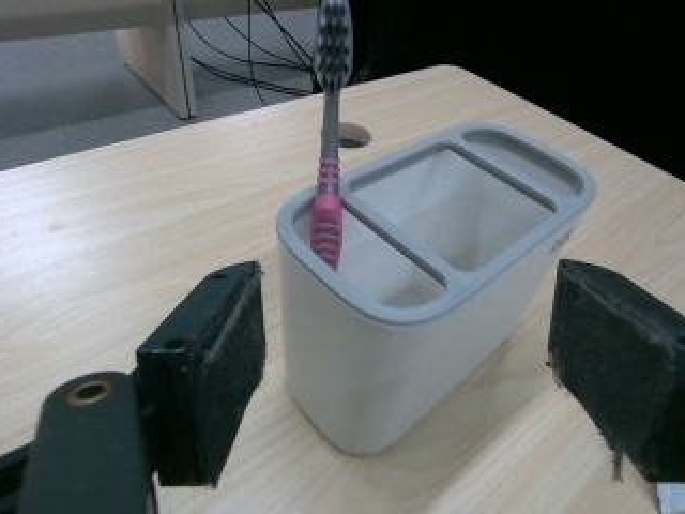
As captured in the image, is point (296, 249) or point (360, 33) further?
point (360, 33)

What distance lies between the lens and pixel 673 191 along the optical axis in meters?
0.42

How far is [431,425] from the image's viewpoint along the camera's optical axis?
0.24m

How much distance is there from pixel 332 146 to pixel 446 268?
0.196 ft

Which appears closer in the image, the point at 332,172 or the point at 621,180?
the point at 332,172

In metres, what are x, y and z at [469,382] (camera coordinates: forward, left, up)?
(0.265, -0.074, -0.073)

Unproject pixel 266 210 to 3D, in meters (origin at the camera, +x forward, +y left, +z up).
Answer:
(0.350, 0.056, 0.034)

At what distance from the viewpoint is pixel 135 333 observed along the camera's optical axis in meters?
0.26

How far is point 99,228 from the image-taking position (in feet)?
1.05

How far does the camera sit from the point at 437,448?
0.23 meters

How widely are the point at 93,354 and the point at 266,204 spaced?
157mm

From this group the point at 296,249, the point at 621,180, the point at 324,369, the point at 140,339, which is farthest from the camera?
the point at 621,180

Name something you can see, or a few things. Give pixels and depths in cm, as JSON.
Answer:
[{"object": "holder", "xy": [422, 311], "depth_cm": 14.3}]

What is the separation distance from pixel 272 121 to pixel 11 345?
0.29 m

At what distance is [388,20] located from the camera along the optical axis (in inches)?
50.92

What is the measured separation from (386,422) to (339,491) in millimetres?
47

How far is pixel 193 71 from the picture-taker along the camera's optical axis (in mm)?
1869

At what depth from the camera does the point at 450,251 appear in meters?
0.28
